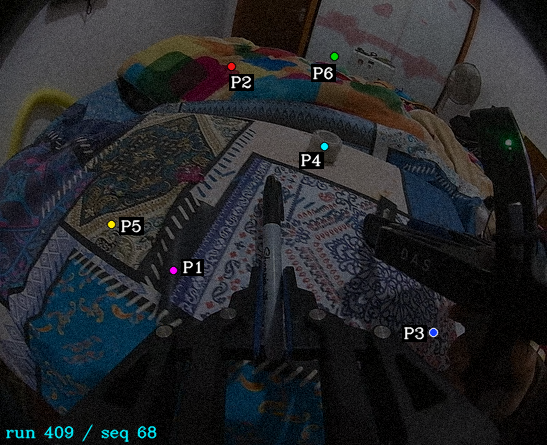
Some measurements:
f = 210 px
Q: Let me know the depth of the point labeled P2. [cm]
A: 40.9 cm
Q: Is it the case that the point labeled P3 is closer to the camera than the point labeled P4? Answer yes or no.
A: yes
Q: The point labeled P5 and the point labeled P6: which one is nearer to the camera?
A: the point labeled P5
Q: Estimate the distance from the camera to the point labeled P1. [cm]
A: 12.2 cm
